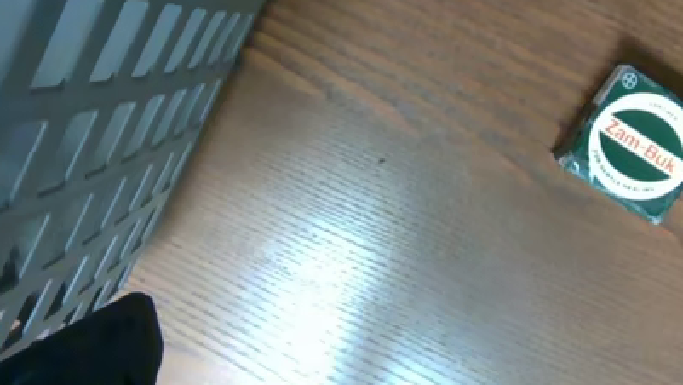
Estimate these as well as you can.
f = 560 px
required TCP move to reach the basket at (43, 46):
left by 8.7 centimetres; up by 3.4 centimetres; forward by 5.2 centimetres
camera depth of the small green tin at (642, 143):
28.9 centimetres
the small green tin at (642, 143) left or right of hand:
right
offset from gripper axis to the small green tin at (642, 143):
right by 11.6 centimetres; down by 6.0 centimetres
